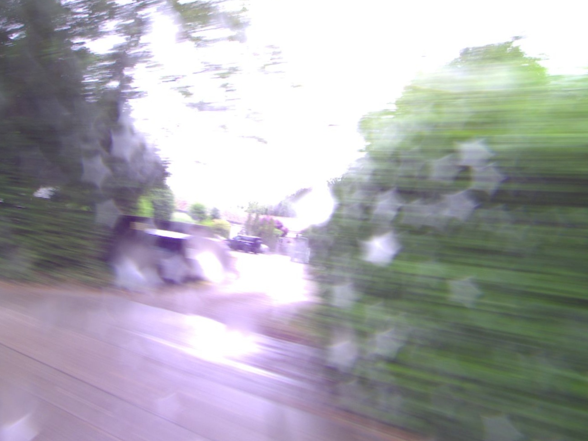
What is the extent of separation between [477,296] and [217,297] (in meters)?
8.77

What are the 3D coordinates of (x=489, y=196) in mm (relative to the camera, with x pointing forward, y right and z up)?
(3427, 1416, 163)

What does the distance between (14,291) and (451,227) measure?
7430mm

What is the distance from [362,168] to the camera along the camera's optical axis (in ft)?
14.5

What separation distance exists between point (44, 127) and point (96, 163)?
1249mm

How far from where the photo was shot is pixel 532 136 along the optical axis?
3.55 metres

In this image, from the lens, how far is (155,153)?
10.5 m

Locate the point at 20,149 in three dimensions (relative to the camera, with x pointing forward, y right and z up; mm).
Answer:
(8378, -5397, 1355)

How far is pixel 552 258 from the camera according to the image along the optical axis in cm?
303

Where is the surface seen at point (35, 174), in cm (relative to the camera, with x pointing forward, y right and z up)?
(877, -533, 92)

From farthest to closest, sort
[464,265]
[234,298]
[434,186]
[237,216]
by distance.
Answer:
1. [237,216]
2. [234,298]
3. [434,186]
4. [464,265]

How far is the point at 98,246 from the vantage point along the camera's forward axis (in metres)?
9.94

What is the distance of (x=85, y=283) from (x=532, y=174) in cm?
897

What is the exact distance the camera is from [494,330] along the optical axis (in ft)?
10.3

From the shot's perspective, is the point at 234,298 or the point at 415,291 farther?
the point at 234,298

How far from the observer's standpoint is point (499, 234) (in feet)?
10.7

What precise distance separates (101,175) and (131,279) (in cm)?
267

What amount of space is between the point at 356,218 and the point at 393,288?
2.39 feet

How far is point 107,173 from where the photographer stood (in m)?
9.57

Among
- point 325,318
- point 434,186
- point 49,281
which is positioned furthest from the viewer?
point 49,281

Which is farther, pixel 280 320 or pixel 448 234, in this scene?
pixel 280 320

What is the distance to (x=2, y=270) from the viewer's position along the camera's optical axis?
8.22 metres

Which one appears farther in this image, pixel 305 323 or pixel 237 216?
pixel 237 216
